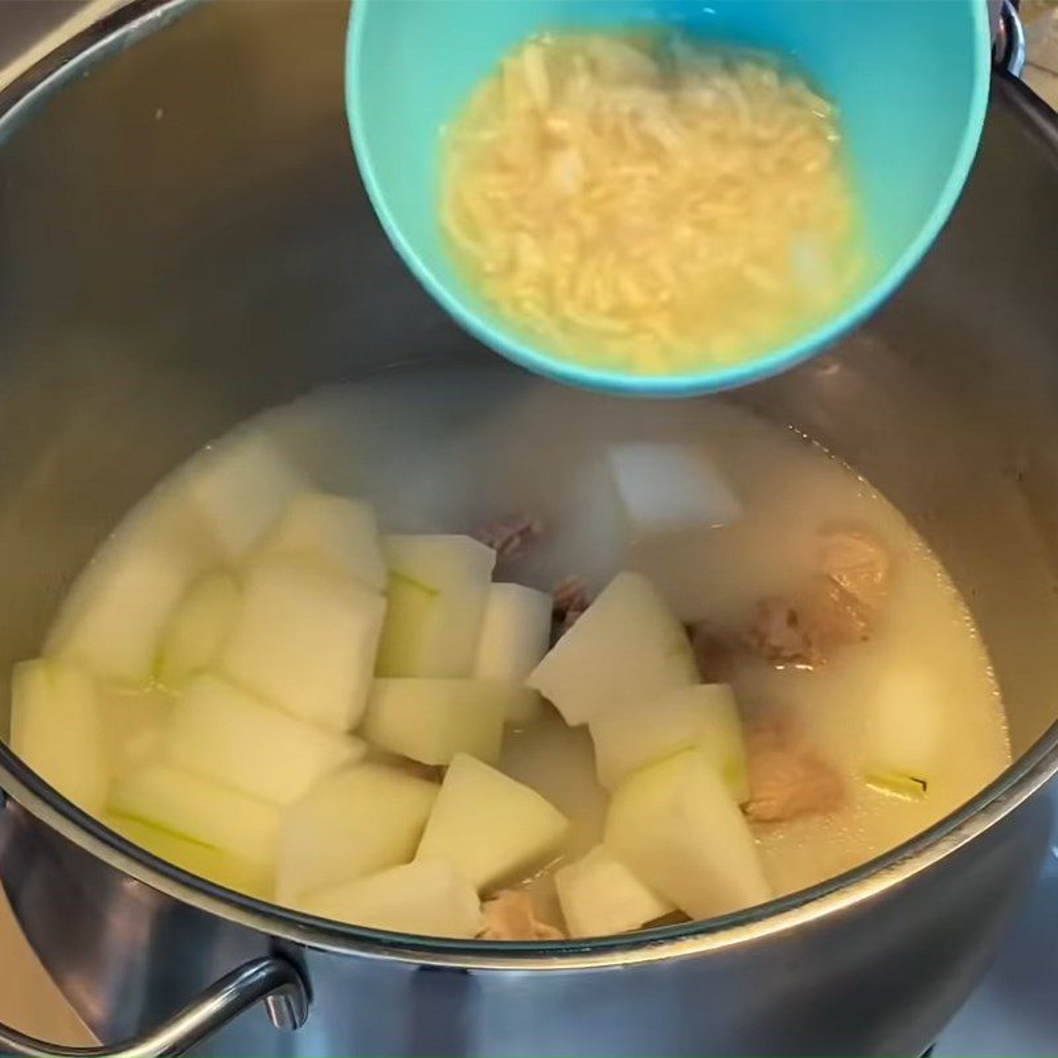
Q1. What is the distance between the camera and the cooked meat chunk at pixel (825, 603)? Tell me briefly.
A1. 0.528 m.

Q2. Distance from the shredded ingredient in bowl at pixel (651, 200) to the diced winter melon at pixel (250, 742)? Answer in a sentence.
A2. My estimate is 0.148 m.

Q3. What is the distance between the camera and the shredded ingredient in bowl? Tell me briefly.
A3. Looks like 0.426 m.

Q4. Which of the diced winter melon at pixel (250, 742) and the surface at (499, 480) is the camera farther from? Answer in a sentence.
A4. The surface at (499, 480) is the farther one.

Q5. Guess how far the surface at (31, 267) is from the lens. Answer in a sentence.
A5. I'd estimate 0.493 m.

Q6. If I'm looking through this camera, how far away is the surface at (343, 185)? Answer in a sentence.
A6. The camera is 0.528 m from the surface at (343, 185).

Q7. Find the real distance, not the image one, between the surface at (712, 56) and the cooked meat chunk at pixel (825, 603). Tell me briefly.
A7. Around 0.148 m, point to point.

